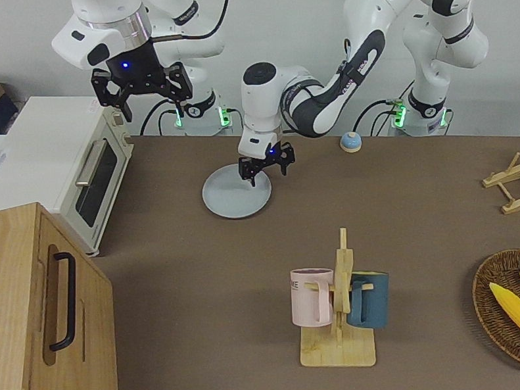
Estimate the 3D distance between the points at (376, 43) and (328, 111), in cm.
16.6
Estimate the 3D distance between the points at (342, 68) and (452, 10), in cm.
28.1
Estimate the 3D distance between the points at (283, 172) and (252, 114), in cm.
26.4
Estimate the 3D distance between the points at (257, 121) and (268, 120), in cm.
2.6
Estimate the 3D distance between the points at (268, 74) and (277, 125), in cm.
13.2
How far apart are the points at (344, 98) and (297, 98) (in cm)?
10.1
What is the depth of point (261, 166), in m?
1.036
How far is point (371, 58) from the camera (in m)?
0.833
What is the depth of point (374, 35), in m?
0.808
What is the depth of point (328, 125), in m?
0.871
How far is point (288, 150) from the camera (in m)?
1.046
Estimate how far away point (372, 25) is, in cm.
80.8
